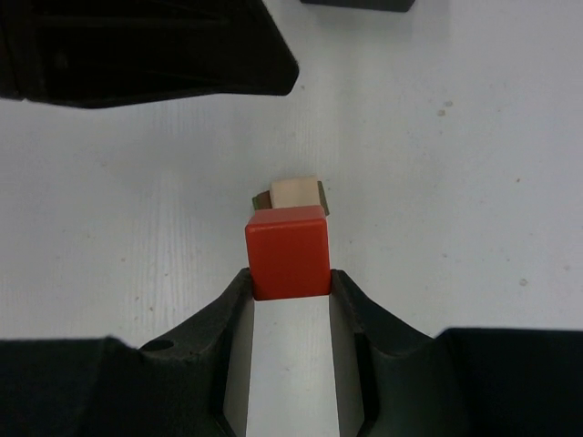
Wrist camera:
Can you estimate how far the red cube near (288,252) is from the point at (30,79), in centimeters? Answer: That's roughly 9.1 cm.
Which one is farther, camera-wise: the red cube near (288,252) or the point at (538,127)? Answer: Probably the point at (538,127).
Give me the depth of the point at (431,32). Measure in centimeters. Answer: Around 33.3 cm.
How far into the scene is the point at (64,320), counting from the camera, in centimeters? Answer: 31.1 cm.
